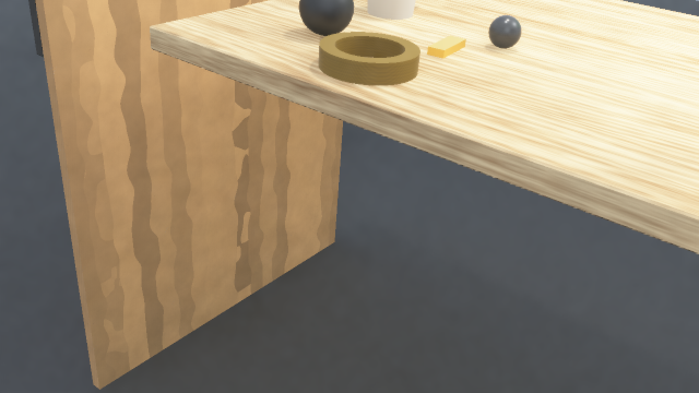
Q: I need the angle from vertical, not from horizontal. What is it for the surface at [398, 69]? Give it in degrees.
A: 0 deg
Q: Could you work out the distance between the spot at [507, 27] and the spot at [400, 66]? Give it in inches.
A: 7.6 inches
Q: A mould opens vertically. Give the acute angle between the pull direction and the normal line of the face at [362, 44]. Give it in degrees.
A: 90 deg
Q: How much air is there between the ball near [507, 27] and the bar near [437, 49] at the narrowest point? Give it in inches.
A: 1.1 inches
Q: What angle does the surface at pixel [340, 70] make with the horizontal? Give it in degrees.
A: 90 deg
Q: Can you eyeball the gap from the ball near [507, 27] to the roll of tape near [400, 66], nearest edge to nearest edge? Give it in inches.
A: 5.0 inches
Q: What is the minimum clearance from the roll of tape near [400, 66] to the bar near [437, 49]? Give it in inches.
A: 1.6 inches
